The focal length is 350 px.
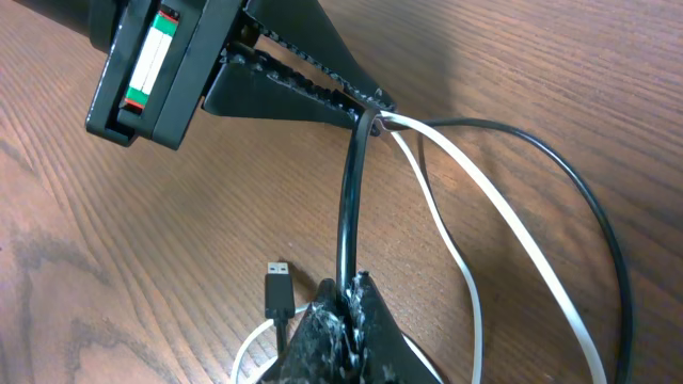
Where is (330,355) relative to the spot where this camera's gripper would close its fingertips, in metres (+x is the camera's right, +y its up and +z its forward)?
(-0.001, 0.002, -0.026)

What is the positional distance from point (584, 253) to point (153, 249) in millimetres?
257

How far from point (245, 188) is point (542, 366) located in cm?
19.3

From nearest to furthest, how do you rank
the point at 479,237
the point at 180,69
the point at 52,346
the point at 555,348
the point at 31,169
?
the point at 180,69 < the point at 555,348 < the point at 479,237 < the point at 52,346 < the point at 31,169

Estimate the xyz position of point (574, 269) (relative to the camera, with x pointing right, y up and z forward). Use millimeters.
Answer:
(116, -39, 168)

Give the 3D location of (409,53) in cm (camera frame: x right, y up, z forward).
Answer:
(5.1, 9.9, 25.0)

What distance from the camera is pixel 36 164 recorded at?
302mm

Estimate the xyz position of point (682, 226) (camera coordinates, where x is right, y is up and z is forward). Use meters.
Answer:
(0.165, -0.017, 0.165)

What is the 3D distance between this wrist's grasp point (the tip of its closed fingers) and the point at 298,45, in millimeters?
85

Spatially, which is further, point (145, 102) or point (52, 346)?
point (52, 346)

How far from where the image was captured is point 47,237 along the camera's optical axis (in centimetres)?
26.4

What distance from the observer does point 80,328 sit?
223 millimetres

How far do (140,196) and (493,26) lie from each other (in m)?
0.285

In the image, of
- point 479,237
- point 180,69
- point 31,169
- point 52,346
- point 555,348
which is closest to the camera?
point 180,69

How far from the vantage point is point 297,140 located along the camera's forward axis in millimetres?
243

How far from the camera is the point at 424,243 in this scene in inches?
7.53

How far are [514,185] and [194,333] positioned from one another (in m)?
0.203

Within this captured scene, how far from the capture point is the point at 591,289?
16.3 cm

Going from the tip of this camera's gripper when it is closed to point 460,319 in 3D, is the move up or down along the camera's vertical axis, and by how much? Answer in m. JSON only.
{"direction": "down", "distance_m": 0.029}

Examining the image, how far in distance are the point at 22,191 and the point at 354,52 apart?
302mm

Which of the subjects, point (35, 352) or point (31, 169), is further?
point (31, 169)

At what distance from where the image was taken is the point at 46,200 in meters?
0.281

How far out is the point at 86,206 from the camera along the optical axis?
26.6 centimetres

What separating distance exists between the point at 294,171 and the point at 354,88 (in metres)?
0.109

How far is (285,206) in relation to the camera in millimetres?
223

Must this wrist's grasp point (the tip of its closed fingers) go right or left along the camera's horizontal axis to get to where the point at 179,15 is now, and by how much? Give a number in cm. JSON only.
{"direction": "left", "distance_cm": 4.5}

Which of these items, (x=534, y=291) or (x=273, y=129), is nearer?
(x=534, y=291)
